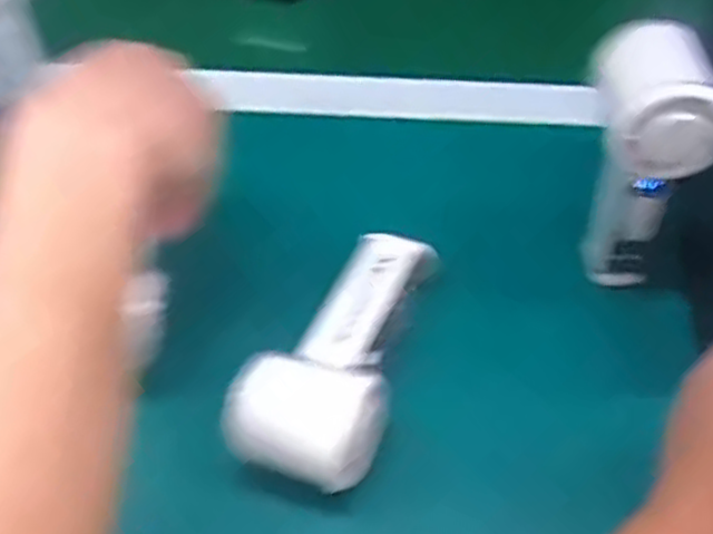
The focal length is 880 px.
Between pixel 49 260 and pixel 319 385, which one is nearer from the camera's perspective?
pixel 49 260

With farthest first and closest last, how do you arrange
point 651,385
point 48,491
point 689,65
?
point 651,385 → point 689,65 → point 48,491

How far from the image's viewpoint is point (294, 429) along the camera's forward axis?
1.373 feet

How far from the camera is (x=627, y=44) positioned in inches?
16.95

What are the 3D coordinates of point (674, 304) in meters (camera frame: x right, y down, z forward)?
(0.190, 0.022, 0.505)

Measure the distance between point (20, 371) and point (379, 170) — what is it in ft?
1.136

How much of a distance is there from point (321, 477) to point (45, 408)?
0.143 meters

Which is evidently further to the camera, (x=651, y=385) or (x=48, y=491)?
(x=651, y=385)

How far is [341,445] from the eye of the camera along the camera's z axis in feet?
1.364

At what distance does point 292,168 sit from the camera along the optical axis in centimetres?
64.0

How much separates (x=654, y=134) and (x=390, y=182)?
242 mm

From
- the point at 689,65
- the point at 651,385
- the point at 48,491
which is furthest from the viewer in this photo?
the point at 651,385

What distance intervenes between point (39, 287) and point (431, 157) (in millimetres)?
331

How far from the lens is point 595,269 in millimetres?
510

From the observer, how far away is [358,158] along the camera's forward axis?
626 millimetres

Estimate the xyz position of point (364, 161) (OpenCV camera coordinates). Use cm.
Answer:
(0.7, -7.4, 62.5)

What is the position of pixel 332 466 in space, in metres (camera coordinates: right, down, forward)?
(-0.011, 0.095, 0.417)

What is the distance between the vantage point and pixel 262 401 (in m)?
0.426

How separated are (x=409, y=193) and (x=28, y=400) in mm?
348

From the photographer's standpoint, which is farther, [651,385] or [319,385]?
[651,385]

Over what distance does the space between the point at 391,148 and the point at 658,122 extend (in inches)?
9.59

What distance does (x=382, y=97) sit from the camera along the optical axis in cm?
65.2

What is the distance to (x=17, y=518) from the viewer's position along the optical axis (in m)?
0.306
